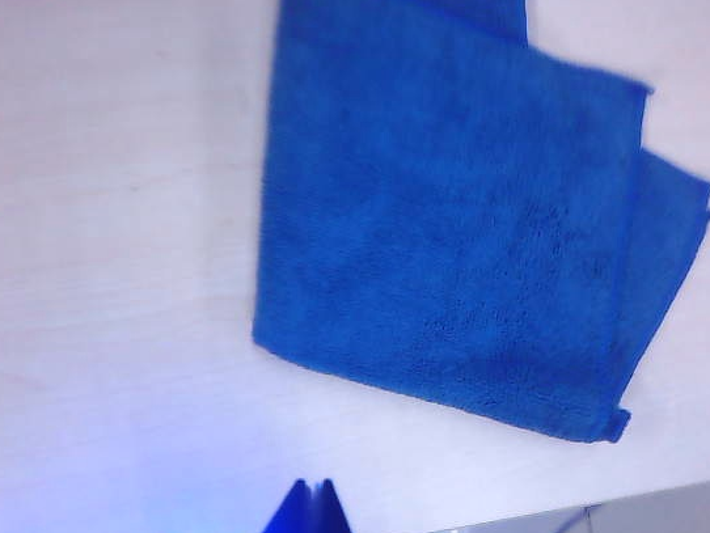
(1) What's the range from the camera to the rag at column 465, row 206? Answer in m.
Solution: 0.260 m
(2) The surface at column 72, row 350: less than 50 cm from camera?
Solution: yes
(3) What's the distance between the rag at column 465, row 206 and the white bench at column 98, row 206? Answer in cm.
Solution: 16.6 cm
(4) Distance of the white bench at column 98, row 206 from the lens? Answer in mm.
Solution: 275 mm
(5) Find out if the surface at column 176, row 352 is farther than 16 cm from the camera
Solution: yes
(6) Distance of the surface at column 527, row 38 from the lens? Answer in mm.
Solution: 275 mm
